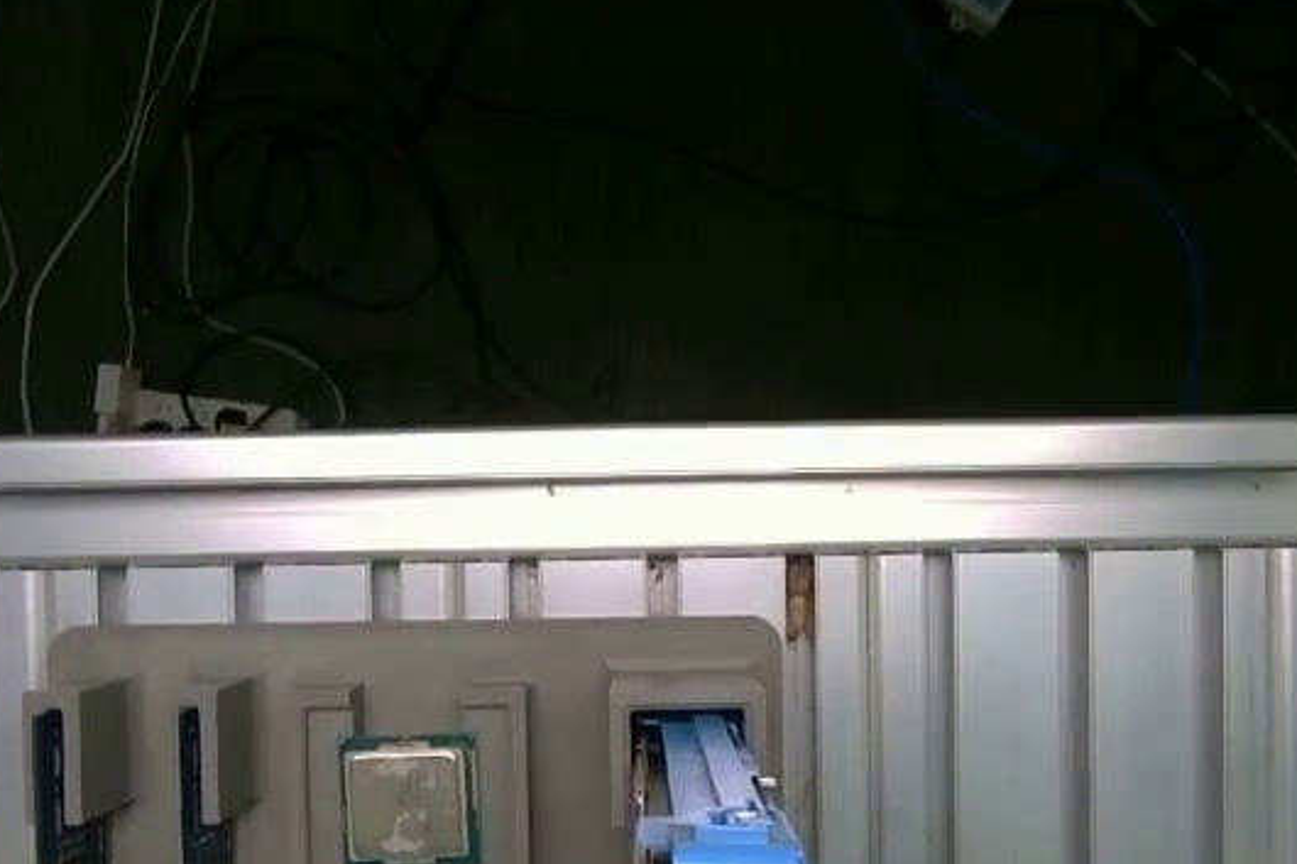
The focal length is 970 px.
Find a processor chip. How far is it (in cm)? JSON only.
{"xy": [405, 801], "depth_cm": 25.7}
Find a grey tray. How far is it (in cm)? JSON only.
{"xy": [549, 659], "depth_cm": 27.0}
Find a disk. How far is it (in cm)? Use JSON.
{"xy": [715, 794], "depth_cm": 16.6}
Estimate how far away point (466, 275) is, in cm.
109.5
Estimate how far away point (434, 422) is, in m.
1.098
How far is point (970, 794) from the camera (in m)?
0.281
